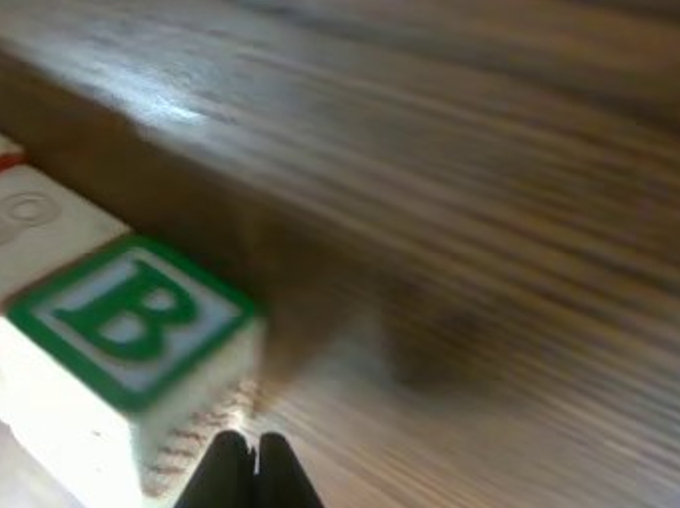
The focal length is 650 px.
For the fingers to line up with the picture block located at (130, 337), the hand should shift 1.7 cm left.
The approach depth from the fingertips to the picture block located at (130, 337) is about 0.7 cm.
